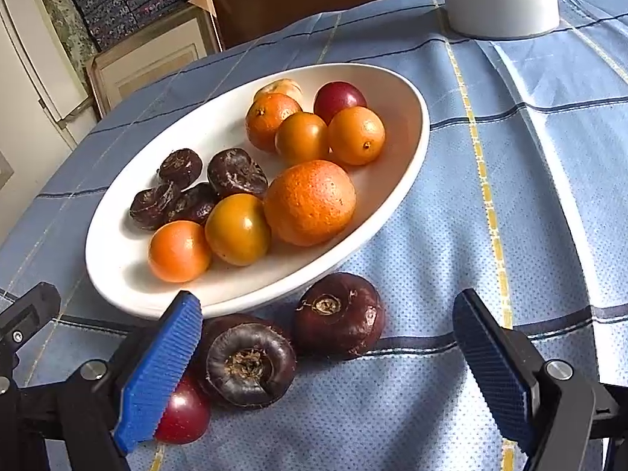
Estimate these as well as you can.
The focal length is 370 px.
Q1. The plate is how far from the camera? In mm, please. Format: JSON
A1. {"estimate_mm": 187}

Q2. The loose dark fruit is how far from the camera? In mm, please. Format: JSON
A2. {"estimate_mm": 150}

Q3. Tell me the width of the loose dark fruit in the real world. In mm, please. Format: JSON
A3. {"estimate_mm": 40}

